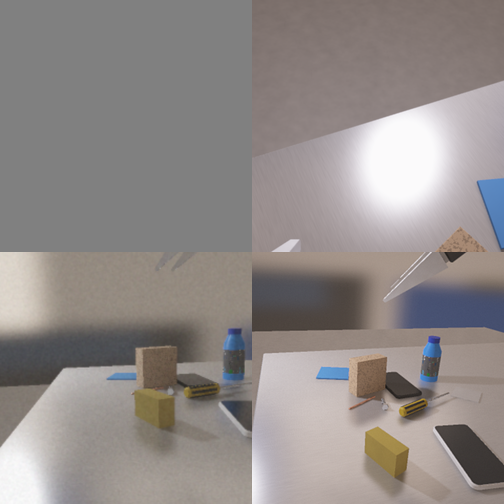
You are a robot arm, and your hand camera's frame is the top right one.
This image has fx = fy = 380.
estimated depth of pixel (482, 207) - 42.0 cm.
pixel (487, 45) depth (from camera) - 199.7 cm.
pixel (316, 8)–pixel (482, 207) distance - 185.2 cm.
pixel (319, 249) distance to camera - 37.5 cm.
